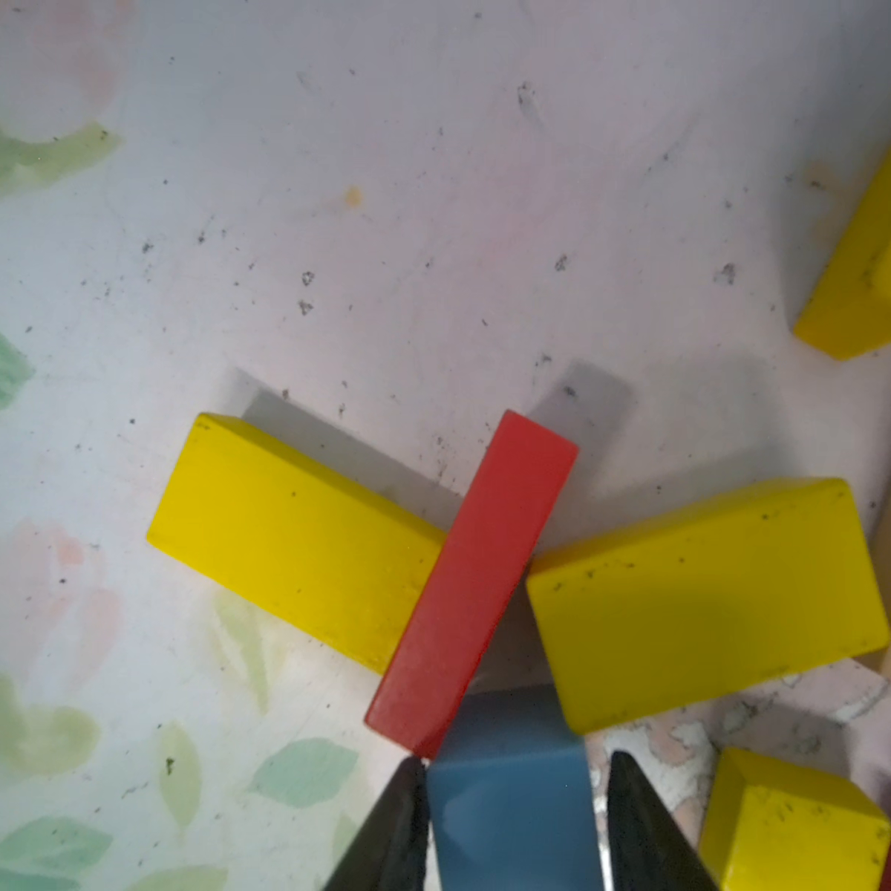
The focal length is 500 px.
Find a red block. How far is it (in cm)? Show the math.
Position in the image: (474, 578)
Edges: (434, 569), (508, 603)
Span in pixels = √((508 - 434)² + (603 - 569)²) = 81 px
Physical span ≈ 1.5 cm
Depth = focal length × physical span / span in pixels = 500 × 1.5 / 81 = 9.3 cm
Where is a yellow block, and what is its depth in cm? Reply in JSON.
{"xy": [707, 602], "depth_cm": 8.9}
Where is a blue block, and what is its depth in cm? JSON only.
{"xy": [514, 795], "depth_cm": 8.5}
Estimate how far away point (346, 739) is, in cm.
12.0
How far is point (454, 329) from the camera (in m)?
0.115
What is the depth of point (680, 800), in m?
0.115
